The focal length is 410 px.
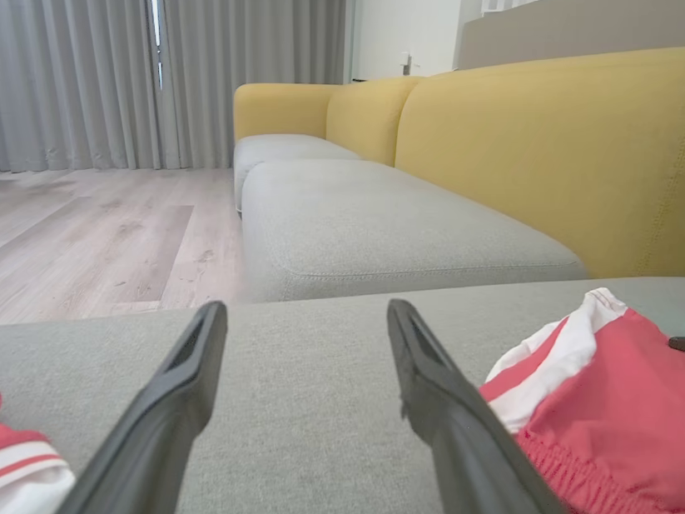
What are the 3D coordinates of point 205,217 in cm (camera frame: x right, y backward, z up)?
(-71.0, -207.2, 20.4)

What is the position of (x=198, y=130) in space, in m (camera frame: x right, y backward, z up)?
(-1.237, -3.444, 1.089)

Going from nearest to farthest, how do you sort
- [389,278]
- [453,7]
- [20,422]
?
[20,422] < [389,278] < [453,7]

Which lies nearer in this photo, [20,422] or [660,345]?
[20,422]

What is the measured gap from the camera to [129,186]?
2.701m

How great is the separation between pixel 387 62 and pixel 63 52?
98.79 inches

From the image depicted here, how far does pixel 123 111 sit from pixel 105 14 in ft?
2.305

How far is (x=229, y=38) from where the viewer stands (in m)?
3.285

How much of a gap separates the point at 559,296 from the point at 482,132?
76.1 cm

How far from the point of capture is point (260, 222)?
860 millimetres

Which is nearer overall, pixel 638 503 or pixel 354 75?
pixel 638 503

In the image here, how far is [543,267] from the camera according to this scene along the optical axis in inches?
27.11

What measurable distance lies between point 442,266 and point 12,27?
387.4cm

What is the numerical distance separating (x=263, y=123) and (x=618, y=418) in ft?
9.031

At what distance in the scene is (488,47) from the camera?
1630mm

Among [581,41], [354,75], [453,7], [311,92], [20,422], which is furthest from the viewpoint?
[354,75]

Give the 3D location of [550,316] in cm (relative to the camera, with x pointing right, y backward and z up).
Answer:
(19.8, -40.2, -5.7)

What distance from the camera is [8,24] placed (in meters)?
2.835

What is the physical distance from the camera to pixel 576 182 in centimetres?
81.0

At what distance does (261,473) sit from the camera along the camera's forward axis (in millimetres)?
206

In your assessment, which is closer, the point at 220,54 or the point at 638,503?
the point at 638,503

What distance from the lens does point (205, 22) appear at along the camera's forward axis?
3203 mm

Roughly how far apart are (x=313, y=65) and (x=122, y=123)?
167.5 centimetres
